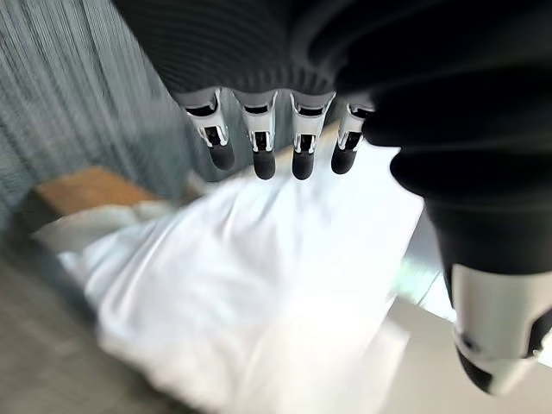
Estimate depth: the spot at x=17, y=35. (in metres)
0.390 m
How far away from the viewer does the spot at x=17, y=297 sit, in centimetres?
51.7 cm
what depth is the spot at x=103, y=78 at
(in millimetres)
510 mm
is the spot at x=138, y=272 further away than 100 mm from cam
yes
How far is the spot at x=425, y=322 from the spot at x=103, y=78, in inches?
65.6 in
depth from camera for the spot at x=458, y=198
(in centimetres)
6.1 cm
